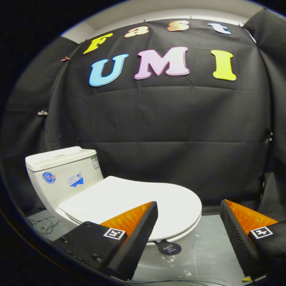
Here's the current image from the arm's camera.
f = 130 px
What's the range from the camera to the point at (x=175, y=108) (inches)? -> 28.7 inches
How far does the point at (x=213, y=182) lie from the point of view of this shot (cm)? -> 69.9 centimeters
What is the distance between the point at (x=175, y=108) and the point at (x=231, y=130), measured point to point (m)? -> 0.379 meters
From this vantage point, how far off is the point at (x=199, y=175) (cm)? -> 71.9 centimeters
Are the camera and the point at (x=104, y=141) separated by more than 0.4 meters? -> Yes
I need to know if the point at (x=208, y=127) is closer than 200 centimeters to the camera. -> Yes
